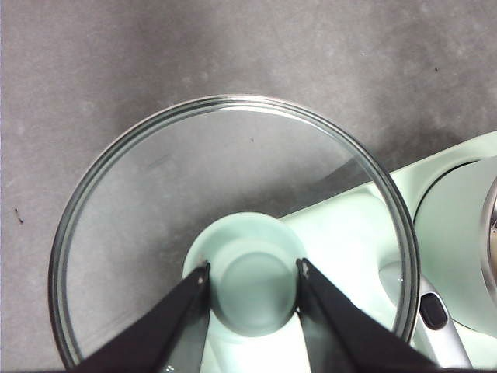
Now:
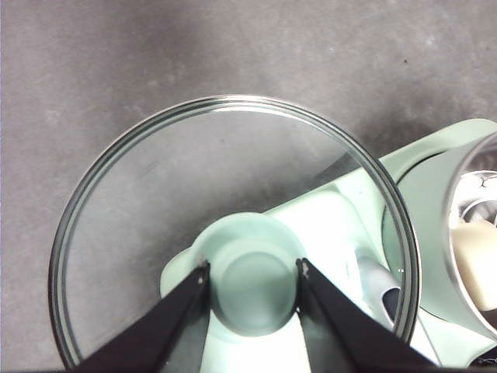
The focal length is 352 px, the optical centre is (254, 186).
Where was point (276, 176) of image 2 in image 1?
[303, 177]
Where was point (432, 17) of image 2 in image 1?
[464, 27]
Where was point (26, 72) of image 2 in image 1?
[63, 62]
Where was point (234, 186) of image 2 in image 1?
[261, 185]
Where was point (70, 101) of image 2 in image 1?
[105, 93]
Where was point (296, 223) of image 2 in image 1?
[329, 224]
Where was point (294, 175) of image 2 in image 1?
[322, 177]
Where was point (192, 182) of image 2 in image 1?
[221, 179]
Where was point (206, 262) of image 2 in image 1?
on the gripper
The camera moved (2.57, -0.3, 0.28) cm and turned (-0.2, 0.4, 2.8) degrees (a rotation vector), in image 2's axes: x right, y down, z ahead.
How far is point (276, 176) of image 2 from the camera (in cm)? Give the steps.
In image 1: (303, 177)
Lens distortion: small
Corrected for the turn = (303, 177) rotated by (0.2, -0.4, -2.8) degrees = (300, 173)
Disparity in x = 300 - 276 = 24 px
Pixels from centre = 300 - 254 = 46 px
Depth = (focal length * move right - pixels from centre * move ahead) / disparity = (352 * 2.57 - 46 * 0.28) / 24 = (904.64 - 12.88) / 24 = 891.76 / 24 = 37.2 cm
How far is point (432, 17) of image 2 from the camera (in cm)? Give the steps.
In image 1: (464, 27)
Lens distortion: small
Corrected for the turn = (464, 27) rotated by (0.2, -0.4, -2.8) degrees = (453, 16)
Disparity in x = 453 - 432 = 21 px
Pixels from centre = 453 - 254 = 199 px
Depth = (focal length * move right - pixels from centre * move ahead) / disparity = (352 * 2.57 - 199 * 0.28) / 21 = (904.64 - 55.72) / 21 = 848.92 / 21 = 40.4 cm
